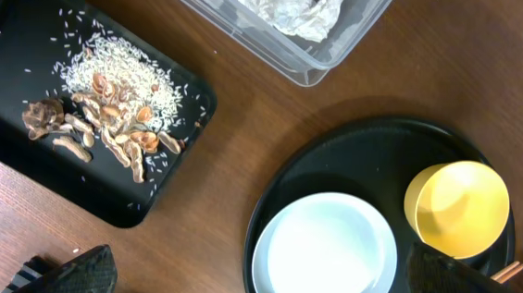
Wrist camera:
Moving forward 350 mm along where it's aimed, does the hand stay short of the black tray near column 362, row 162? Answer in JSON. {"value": false}
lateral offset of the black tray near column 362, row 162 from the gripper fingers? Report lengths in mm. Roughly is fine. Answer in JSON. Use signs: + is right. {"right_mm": 126}
